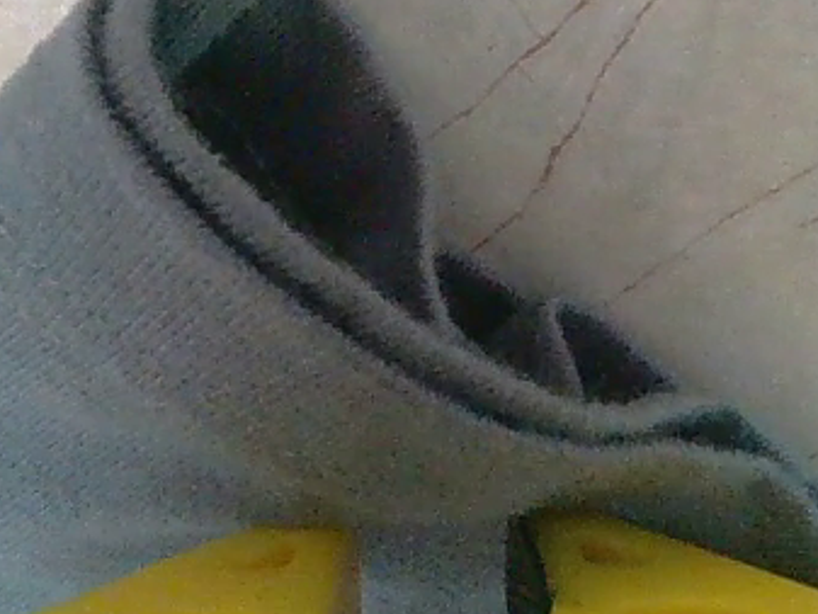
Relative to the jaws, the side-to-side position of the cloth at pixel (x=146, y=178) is 19 mm left.
